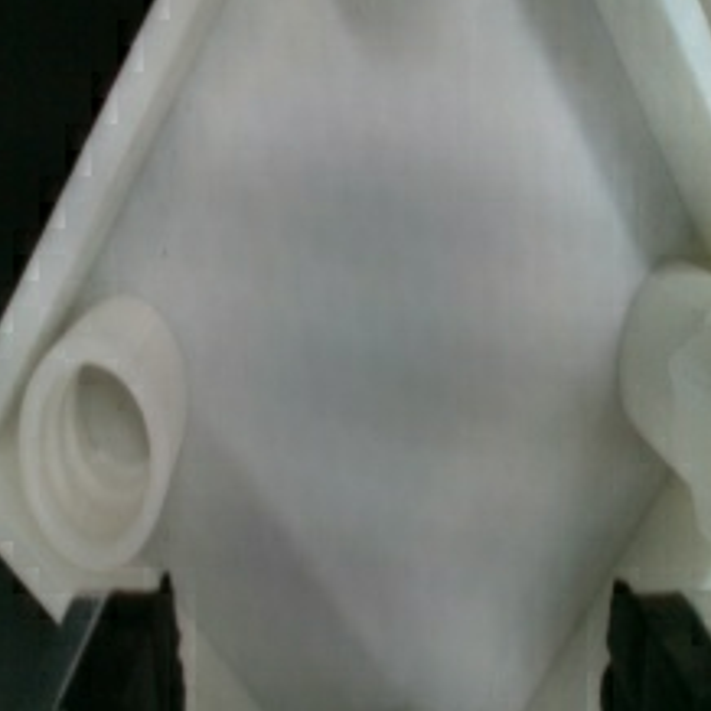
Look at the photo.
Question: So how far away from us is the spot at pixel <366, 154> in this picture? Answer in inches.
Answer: 5.6 inches.

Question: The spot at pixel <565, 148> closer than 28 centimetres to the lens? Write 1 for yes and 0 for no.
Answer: 1

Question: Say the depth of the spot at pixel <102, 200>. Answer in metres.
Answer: 0.119 metres.

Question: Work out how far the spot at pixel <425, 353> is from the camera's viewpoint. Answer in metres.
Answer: 0.152 metres.

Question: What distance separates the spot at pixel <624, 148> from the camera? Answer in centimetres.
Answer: 14.8 centimetres.

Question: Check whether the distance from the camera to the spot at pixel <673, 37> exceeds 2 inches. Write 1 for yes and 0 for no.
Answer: 1

